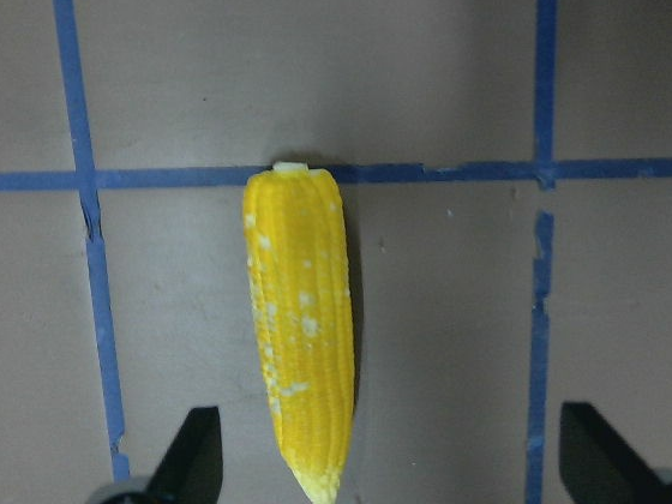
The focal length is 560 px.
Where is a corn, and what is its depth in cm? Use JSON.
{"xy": [293, 203], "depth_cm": 24.7}
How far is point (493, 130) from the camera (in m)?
0.26
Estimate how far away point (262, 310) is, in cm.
25.8
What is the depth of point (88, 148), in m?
0.27
